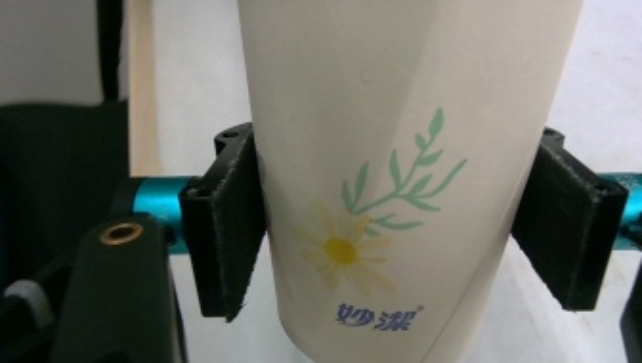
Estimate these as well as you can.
1. What's the 3D distance pixel (404, 104) to the white paper cup at (406, 163)?
Approximately 1.0cm.
2. What's the 3D distance pixel (195, 348) to pixel (25, 172)?
Approximately 23.5cm.
3. What's the 3D distance pixel (318, 241) to pixel (318, 41)?
Approximately 3.6cm.
4. What's the 3D distance pixel (39, 35) to pixel (228, 71)?
Approximately 113.5cm.
